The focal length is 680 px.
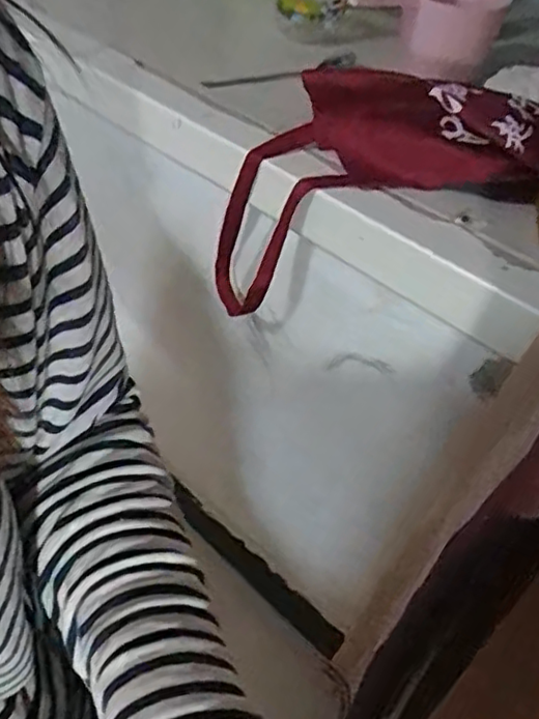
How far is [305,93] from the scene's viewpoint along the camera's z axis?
24.79 inches

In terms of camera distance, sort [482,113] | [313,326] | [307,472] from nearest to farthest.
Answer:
1. [482,113]
2. [313,326]
3. [307,472]

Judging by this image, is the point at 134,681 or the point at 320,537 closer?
the point at 134,681

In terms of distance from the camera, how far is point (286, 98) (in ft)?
2.148

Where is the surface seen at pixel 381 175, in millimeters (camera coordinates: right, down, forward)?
(104, -170, 634)

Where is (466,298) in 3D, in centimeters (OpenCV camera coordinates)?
(15.2, -4.7, 52.9)

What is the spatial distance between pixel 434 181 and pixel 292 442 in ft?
1.235

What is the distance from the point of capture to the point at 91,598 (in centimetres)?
28.1

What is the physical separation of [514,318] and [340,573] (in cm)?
49.9

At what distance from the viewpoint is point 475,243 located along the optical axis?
552 mm

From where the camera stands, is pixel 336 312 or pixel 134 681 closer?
pixel 134 681

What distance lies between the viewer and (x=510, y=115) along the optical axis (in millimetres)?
528

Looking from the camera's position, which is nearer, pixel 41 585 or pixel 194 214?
pixel 41 585

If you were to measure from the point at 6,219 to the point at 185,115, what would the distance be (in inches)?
19.80

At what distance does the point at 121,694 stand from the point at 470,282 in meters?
0.387

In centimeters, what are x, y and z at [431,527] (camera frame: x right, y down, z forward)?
(17.8, 18.6, 74.9)

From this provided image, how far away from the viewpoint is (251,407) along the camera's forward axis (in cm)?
87.6

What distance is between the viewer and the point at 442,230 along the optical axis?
22.18 inches

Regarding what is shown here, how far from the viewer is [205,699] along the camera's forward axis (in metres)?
0.247

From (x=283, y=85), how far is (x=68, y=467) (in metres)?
0.462

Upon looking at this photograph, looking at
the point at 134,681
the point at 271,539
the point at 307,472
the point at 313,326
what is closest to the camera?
the point at 134,681

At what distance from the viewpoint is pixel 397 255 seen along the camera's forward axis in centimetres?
56.3

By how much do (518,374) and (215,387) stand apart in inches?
18.02
